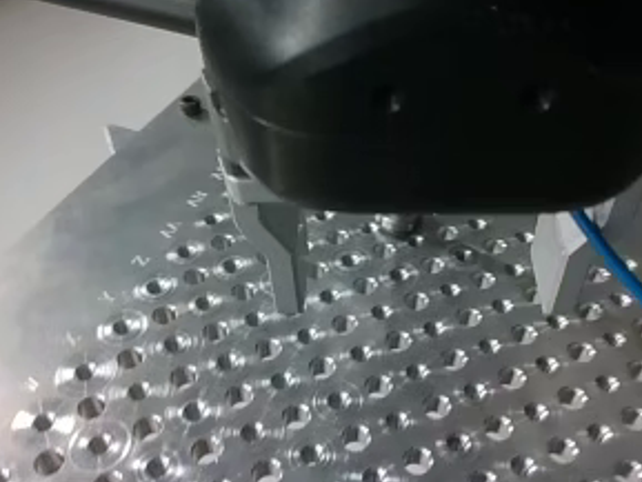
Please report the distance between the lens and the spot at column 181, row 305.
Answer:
Roughly 0.245 m.
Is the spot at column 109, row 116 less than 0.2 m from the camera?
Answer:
No.
